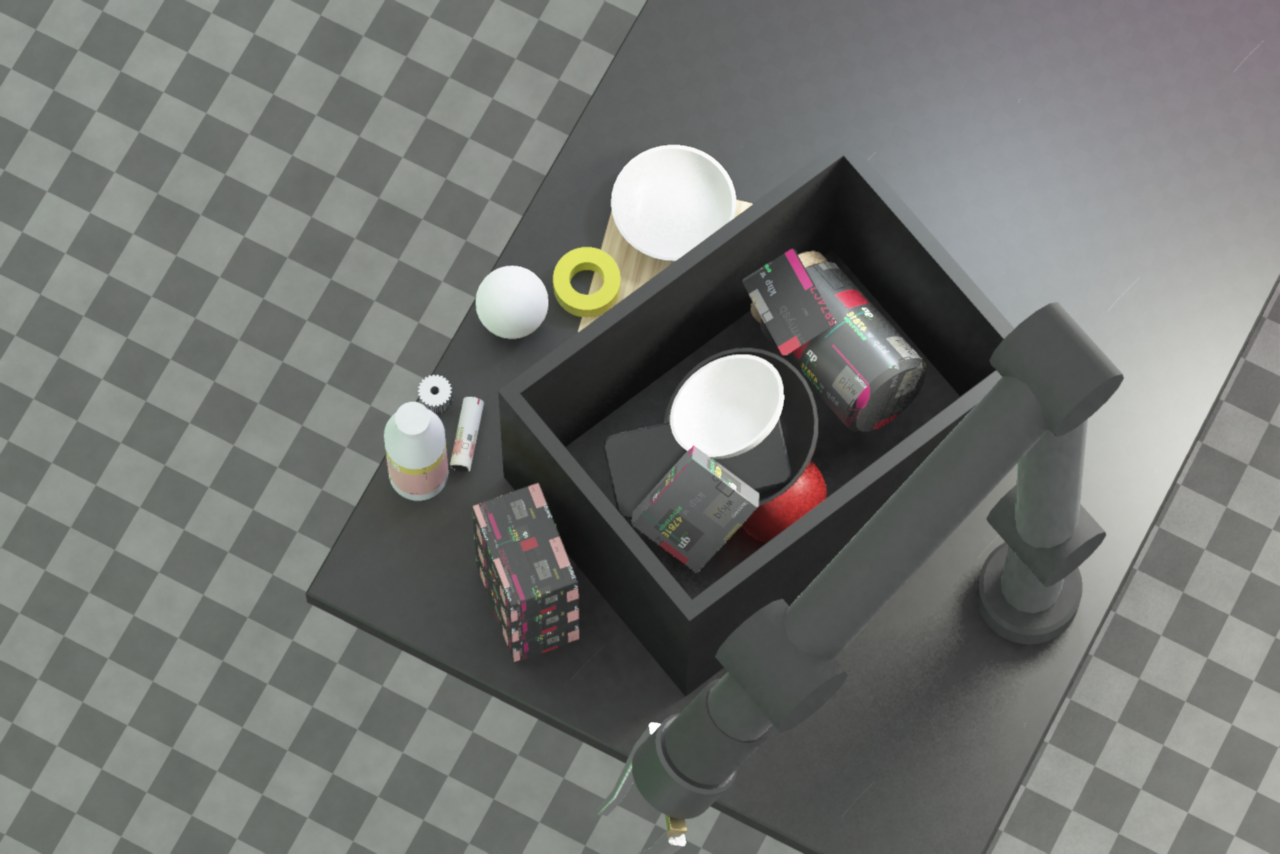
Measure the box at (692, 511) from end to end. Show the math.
Physical size ≈ 8.8 cm
Edges: (661, 546), (729, 471)
Size in the image = √((729 - 661)² + (546 - 471)²) = 101 px
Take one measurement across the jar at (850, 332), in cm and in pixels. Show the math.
Physical size ≈ 8.6 cm
Edges: (803, 376), (876, 309)
Size in the image = √((876 - 803)² + (376 - 309)²) = 99 px
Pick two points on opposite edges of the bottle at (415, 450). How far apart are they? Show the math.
Physical size ≈ 5.2 cm
Edges: (386, 454), (445, 448)
Size in the image = √((445 - 386)² + (454 - 448)²) = 59 px
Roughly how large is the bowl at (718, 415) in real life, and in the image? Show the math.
Physical size ≈ 10.2 cm
Edges: (686, 448), (770, 364)
Size in the image = √((770 - 686)² + (448 - 364)²) = 119 px
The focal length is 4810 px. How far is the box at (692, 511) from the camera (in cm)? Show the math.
Depth = focal length × physical size / size in the image = 4810 × 8.8 / 101 = 419.1 cm
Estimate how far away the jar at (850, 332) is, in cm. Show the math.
Depth = focal length × physical size / size in the image = 4810 × 8.6 / 99 = 417.8 cm
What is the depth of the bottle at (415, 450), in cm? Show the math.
Depth = focal length × physical size / size in the image = 4810 × 5.2 / 59 = 423.9 cm
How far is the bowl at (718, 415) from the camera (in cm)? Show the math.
Depth = focal length × physical size / size in the image = 4810 × 10.2 / 119 = 412.3 cm
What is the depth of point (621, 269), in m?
4.346
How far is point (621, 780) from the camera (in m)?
3.862
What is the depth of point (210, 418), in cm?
520.4
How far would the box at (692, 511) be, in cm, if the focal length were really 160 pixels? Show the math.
Depth = focal length × physical size / size in the image = 160 × 8.8 / 101 = 13.9 cm
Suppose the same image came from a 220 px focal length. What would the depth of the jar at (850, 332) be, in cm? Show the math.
Depth = focal length × physical size / size in the image = 220 × 8.6 / 99 = 19.1 cm
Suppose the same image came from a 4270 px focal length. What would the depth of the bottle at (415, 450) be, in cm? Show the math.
Depth = focal length × physical size / size in the image = 4270 × 5.2 / 59 = 376.3 cm
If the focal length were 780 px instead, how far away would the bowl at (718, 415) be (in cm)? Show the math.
Depth = focal length × physical size / size in the image = 780 × 10.2 / 119 = 66.9 cm
